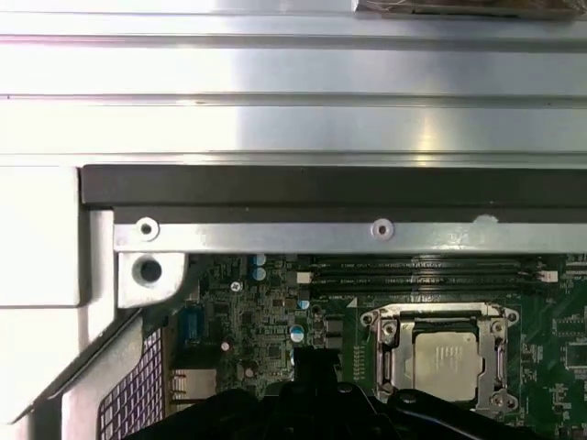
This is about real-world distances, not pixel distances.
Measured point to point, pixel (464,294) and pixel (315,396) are 16.2 centimeters apart.
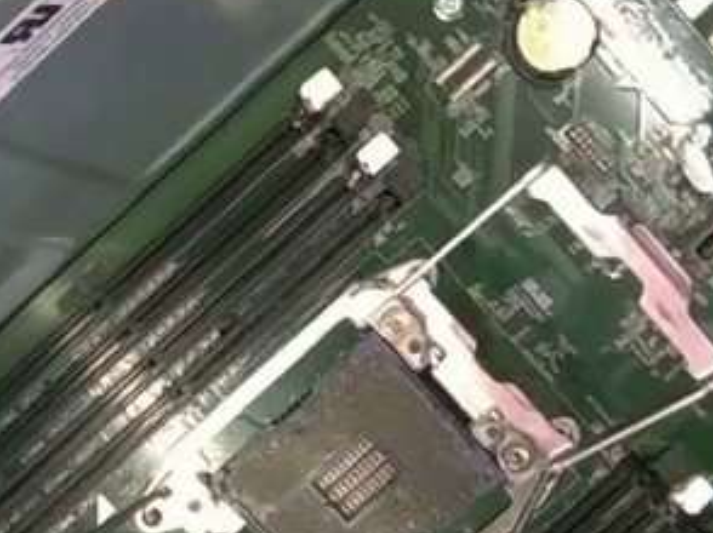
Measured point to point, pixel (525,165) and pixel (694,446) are 8.8 centimeters apart.
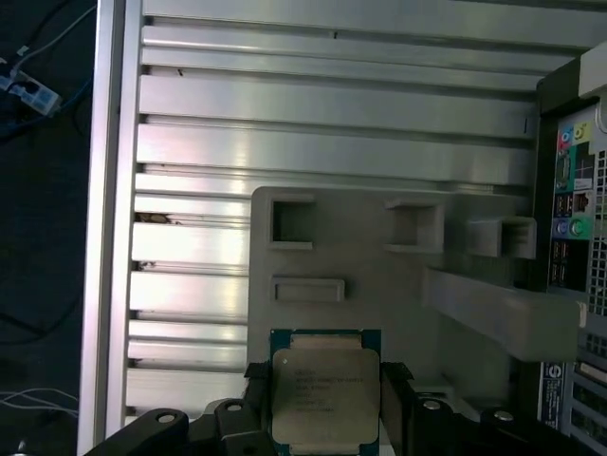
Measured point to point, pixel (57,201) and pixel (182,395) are 103.9 centimeters apart.
